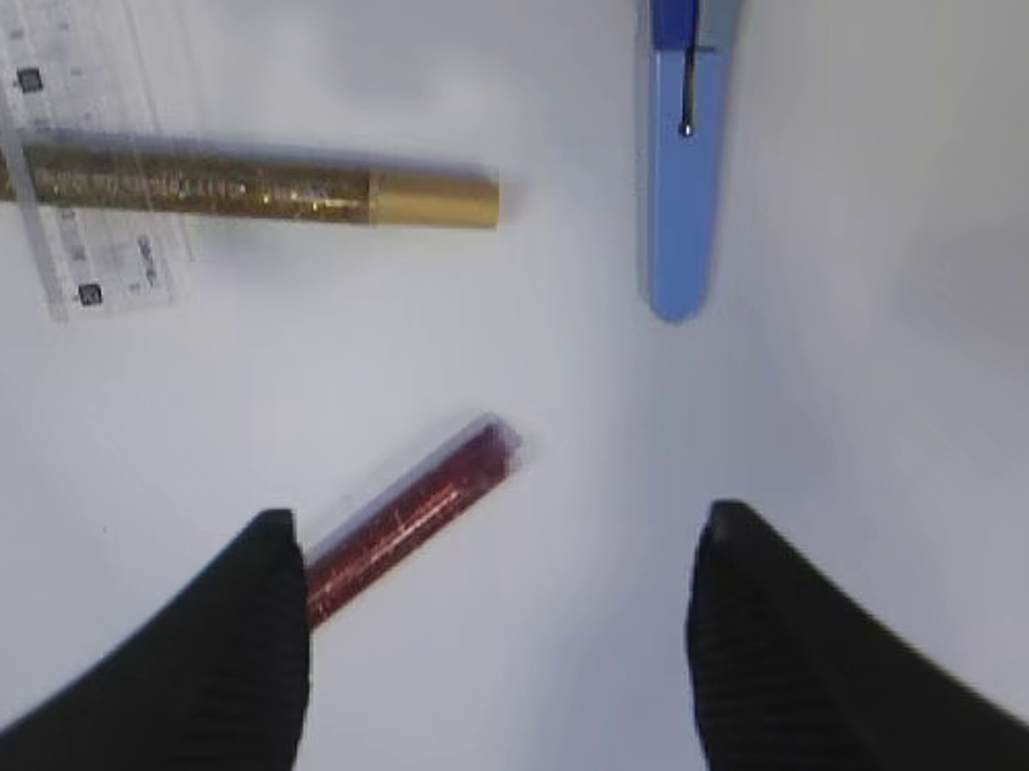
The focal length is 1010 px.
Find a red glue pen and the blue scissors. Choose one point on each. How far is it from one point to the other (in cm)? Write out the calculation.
Red glue pen: at (407, 526), depth ≈ 27.1 cm
Blue scissors: at (681, 71), depth ≈ 25.3 cm
Offset across the image ≈ 13.7 cm
Depth offset = 27.1 − 25.3 = 1.8 cm
Straight-line distance = √(offset across the image² + depth offset²) = √(13.7² + 1.8²) = 13.8 cm
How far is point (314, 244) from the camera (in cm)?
26.3
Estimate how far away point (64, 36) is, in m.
0.245
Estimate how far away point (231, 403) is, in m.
0.272
